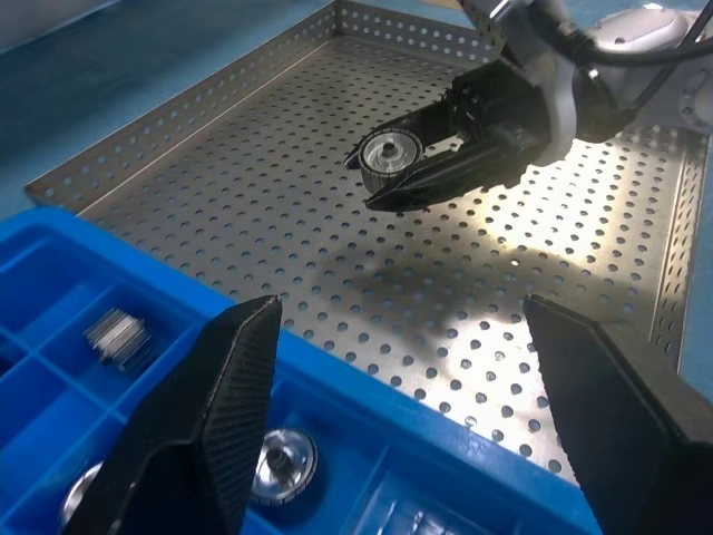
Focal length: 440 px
Query: Let me know how far beyond the surface at (20,456) the surface at (566,258) sits along the viewing direction. Answer in a sentence.
Result: Subtracting the depth of the surface at (20,456) from that of the surface at (566,258) gives 0.084 m.
Query: Distance from the surface at (576,242) to the surface at (334,271)? Answer in a sentence.
Result: The Euclidean distance from the surface at (334,271) to the surface at (576,242) measures 0.171 m.
Query: How far apart are the surface at (409,205) and the surface at (20,456) in real space, point to point? Answer in a sentence.
Result: The Euclidean distance from the surface at (409,205) to the surface at (20,456) measures 0.240 m.
Query: Camera-wise, the surface at (555,118) or the surface at (576,242), which is closer? Answer in a sentence.
Result: Between the surface at (555,118) and the surface at (576,242), the lens is nearest to the surface at (555,118).
Query: Is the camera more than 0.091 m away from the surface at (87,460)? Yes or no?
Result: yes
Query: Estimate the camera's range to the surface at (409,205). Answer in a sentence.
Result: The surface at (409,205) appears at a camera distance of 0.256 m.
